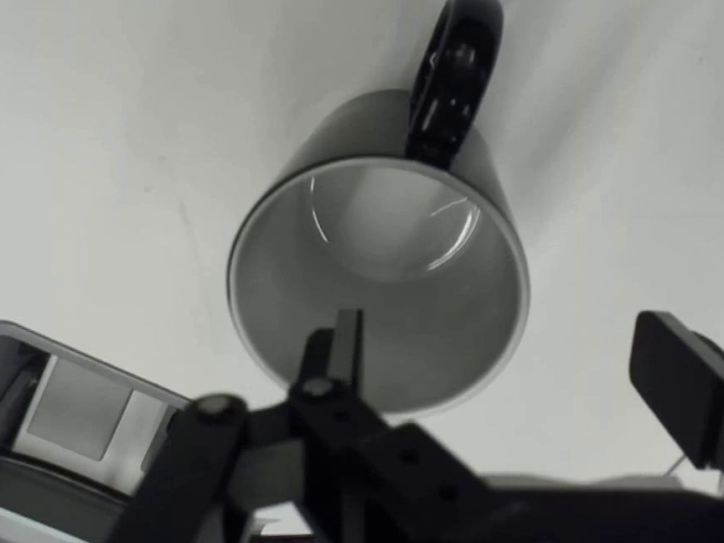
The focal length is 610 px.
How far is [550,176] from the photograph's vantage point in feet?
0.830

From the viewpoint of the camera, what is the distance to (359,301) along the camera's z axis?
0.267m

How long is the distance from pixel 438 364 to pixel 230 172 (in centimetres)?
12.3

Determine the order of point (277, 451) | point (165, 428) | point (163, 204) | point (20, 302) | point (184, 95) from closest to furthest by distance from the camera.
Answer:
1. point (277, 451)
2. point (184, 95)
3. point (163, 204)
4. point (20, 302)
5. point (165, 428)

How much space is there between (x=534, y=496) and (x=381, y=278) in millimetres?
193

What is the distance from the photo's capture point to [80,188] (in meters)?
0.279

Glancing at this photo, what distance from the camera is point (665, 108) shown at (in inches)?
9.33

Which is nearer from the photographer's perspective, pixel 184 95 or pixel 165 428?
pixel 184 95

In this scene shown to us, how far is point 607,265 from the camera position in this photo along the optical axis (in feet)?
0.873

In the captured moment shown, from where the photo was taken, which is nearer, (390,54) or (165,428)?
(390,54)

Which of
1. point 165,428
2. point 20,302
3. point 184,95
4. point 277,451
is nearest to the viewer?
point 277,451

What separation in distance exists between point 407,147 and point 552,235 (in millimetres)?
115

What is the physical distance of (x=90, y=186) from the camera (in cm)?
27.9

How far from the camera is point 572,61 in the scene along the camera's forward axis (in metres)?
0.234

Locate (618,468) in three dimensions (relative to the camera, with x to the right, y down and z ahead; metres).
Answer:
(0.133, 0.101, 0.313)

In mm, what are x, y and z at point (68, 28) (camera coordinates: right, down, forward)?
(-117, -97, 249)

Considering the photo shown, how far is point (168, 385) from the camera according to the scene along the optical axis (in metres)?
0.322

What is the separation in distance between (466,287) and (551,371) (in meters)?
0.075

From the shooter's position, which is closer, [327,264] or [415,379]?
[415,379]

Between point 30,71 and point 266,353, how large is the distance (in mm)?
160

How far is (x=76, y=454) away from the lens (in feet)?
1.150

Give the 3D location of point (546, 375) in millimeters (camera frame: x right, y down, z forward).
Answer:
(89, 50, 293)

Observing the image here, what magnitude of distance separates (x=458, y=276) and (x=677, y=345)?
0.404 ft
